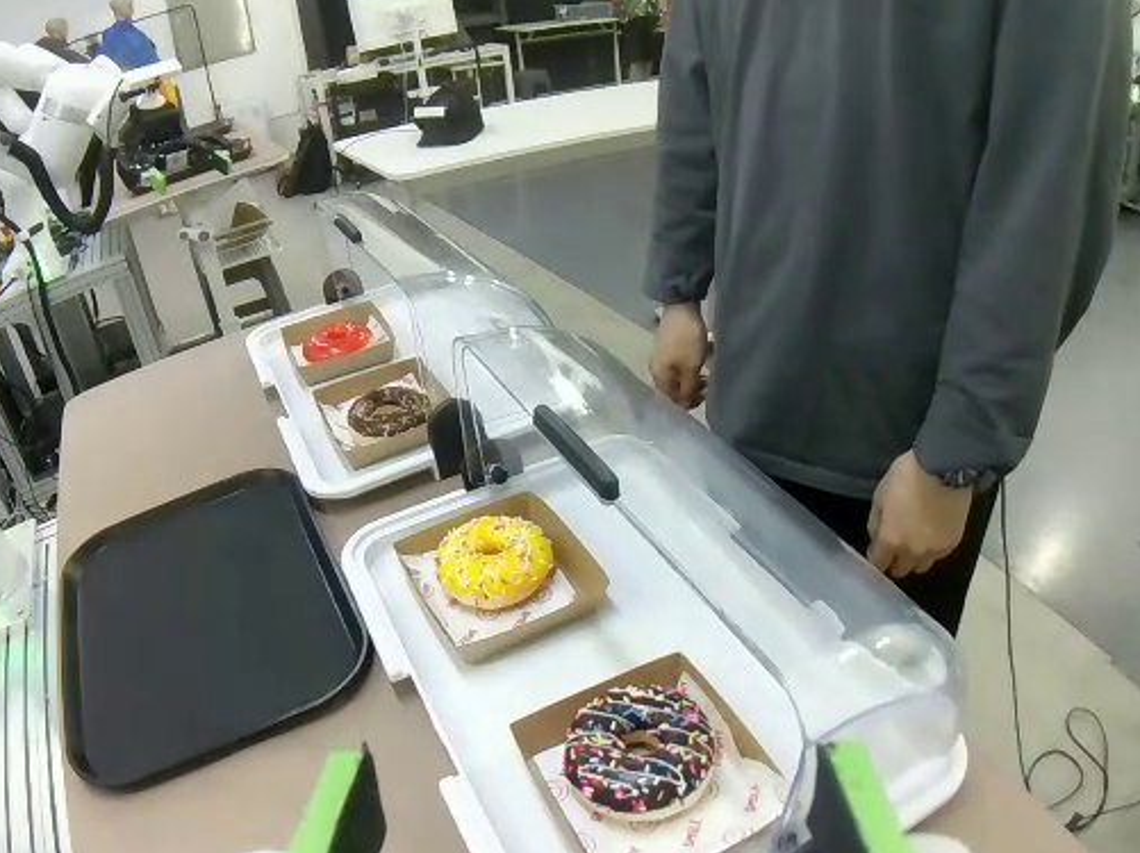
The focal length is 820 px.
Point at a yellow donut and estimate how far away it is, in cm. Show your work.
Pixel: (494, 558)
Opposite edges: (440, 562), (551, 562)
Span in the image = 551 - 440 = 111 px
Actual span ≈ 8.7 cm
Depth = focal length · actual span / span in the image = 820 · 8.7 / 111 = 64.3 cm
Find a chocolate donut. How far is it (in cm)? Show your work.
Pixel: (640, 751)
Opposite edges: (565, 754), (717, 754)
Span in the image = 717 - 565 = 152 px
Actual span ≈ 9.2 cm
Depth = focal length · actual span / span in the image = 820 · 9.2 / 152 = 49.6 cm
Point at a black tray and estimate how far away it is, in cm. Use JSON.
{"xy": [210, 617], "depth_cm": 66.0}
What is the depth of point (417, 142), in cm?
201.7
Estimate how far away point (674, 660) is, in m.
0.540
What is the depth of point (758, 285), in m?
0.719
